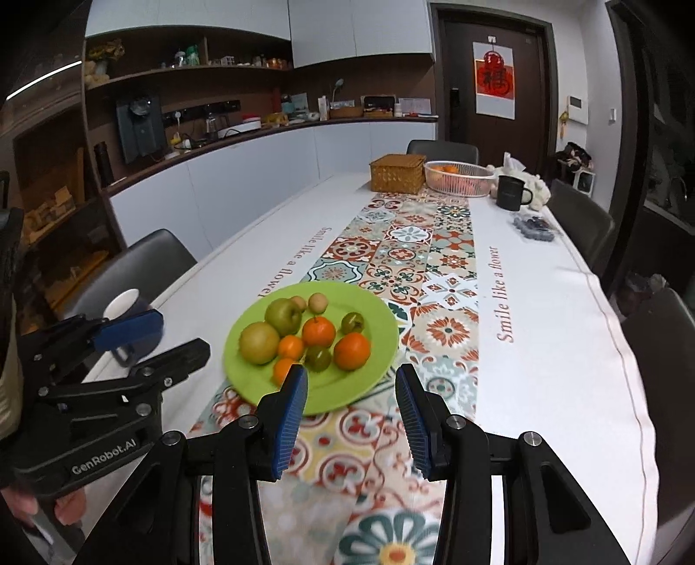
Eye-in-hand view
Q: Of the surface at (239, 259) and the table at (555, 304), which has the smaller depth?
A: the table at (555, 304)
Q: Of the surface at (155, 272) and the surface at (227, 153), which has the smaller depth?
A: the surface at (155, 272)
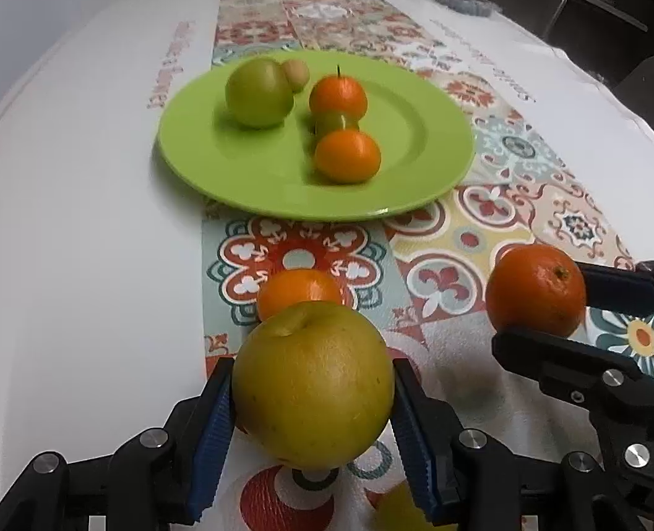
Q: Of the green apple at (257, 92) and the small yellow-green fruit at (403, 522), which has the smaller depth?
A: the small yellow-green fruit
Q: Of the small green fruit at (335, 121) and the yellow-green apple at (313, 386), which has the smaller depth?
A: the yellow-green apple
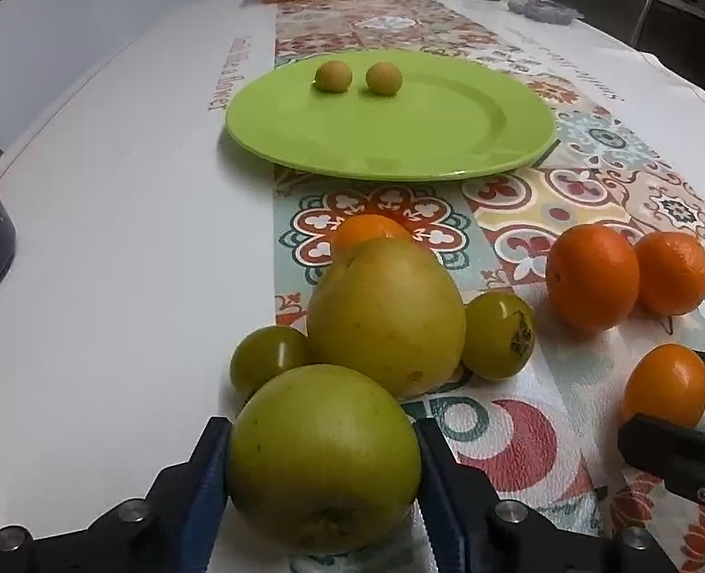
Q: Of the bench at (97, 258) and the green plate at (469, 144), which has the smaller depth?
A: the bench
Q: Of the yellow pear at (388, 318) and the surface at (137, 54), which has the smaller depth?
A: the yellow pear at (388, 318)
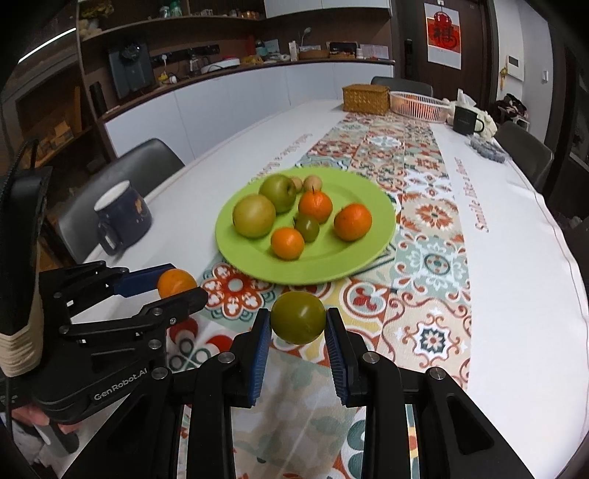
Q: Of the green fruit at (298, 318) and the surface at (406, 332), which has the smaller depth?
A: the green fruit at (298, 318)
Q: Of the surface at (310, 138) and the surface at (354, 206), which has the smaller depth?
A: the surface at (354, 206)
